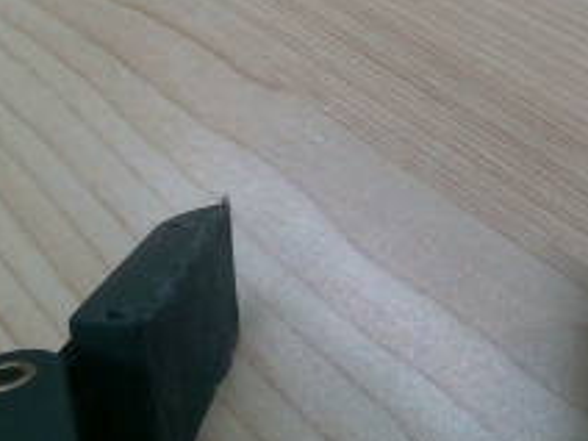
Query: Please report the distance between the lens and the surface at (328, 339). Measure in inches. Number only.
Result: 4.2
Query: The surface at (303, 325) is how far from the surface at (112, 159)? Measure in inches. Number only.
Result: 2.2
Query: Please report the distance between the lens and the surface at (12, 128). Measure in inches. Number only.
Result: 5.4
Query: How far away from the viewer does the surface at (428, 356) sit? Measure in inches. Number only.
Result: 4.0
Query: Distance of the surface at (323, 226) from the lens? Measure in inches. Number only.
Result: 4.6
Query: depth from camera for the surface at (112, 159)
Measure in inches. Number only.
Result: 5.2
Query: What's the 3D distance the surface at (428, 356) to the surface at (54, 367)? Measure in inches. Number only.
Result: 2.4
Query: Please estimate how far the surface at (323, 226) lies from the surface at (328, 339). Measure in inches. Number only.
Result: 0.9
